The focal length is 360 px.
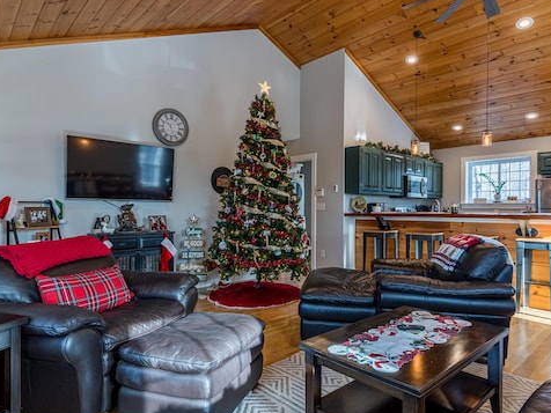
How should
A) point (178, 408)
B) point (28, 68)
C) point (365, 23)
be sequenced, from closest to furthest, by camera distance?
point (178, 408), point (28, 68), point (365, 23)

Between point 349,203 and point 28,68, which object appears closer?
point 28,68

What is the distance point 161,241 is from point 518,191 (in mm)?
6435

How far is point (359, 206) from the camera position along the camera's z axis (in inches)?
231

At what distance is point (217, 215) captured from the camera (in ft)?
18.3

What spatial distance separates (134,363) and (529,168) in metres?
7.34

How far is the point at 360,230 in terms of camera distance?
18.9ft

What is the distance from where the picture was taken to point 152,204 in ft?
16.2

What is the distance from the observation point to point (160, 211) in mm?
5008

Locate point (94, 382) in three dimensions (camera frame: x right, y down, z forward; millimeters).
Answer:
(-897, 875, 1842)

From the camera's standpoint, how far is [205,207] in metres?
5.46

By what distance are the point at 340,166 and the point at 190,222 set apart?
247 centimetres

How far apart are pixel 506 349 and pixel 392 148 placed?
166 inches

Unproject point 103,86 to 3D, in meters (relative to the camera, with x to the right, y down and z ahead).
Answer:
(-2.07, -1.46, 4.52)

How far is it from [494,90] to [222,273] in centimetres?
504

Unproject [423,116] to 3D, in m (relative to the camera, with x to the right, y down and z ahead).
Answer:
(2.81, -1.71, 6.83)

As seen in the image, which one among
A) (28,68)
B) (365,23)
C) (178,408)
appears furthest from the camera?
(365,23)

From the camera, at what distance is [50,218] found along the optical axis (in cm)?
406

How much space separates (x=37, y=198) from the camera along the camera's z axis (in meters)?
4.05

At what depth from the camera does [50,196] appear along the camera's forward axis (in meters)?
4.14

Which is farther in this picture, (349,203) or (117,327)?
(349,203)

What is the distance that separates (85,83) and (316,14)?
3.23 metres

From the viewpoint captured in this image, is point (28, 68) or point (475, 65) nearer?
point (28, 68)
